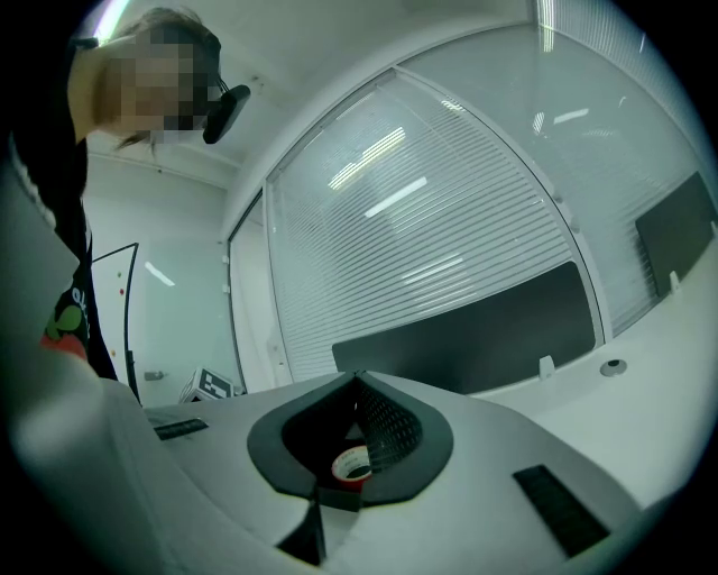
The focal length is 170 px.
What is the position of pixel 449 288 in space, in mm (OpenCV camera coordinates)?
(241, 6, 429)

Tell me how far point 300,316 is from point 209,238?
144.8 centimetres

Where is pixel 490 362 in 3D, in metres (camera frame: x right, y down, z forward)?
(0.312, 0.182, 0.327)

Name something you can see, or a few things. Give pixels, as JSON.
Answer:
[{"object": "tape roll", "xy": [352, 462]}]

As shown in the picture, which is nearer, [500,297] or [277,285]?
[500,297]

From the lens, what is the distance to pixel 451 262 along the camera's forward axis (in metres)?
0.429

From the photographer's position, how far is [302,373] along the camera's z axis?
716 millimetres

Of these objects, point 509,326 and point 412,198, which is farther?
point 412,198

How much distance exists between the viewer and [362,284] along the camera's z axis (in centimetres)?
57.3

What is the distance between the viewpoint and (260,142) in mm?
1242

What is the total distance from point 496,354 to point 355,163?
32.44 inches

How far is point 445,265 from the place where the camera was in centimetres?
43.6

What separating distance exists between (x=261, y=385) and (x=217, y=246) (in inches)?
52.57

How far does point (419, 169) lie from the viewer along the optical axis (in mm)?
480

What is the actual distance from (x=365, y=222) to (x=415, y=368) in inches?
19.57

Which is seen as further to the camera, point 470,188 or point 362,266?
point 362,266

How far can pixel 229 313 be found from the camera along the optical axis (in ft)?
4.100

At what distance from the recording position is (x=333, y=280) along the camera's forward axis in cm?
64.2
